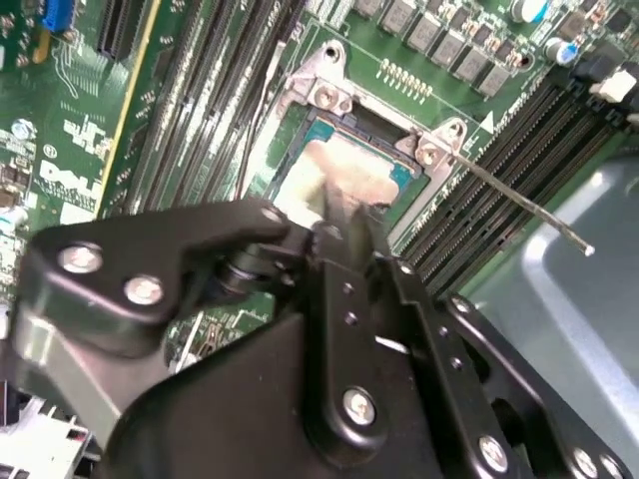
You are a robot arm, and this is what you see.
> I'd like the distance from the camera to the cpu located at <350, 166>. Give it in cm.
15.4 centimetres
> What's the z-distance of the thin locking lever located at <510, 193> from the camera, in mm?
121 millimetres
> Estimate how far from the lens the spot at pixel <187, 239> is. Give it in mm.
83 millimetres
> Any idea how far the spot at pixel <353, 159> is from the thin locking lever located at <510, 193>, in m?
0.058 metres
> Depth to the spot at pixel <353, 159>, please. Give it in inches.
6.0 inches
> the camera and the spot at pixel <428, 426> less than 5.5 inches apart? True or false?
True
